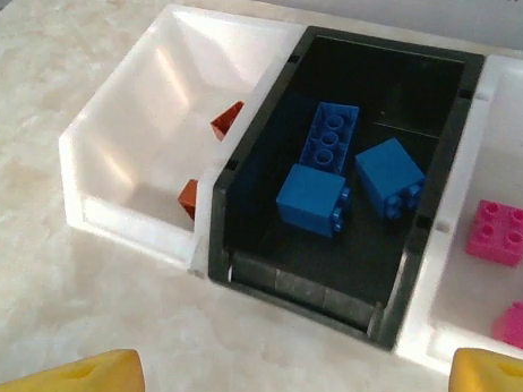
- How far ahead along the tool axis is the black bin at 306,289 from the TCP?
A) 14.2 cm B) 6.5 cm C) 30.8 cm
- A
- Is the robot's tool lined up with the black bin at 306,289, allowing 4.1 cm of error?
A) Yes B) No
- B
